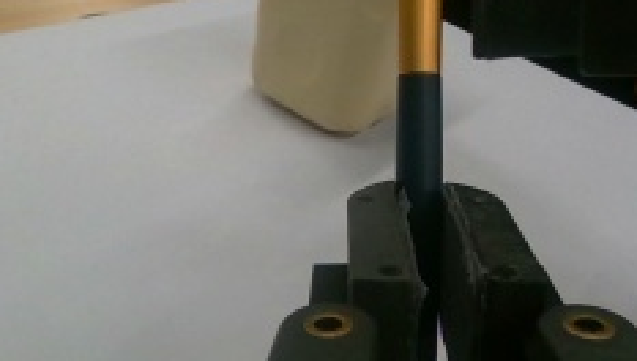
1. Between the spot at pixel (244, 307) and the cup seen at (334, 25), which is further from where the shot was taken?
the cup seen at (334, 25)
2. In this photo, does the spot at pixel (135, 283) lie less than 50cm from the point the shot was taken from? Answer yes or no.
yes
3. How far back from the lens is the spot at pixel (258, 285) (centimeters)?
around 24.6cm
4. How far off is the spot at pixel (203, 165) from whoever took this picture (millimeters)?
around 306mm
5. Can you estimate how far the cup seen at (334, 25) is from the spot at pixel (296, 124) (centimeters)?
around 6.6cm
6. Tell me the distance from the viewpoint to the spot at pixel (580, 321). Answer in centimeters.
around 6.9cm
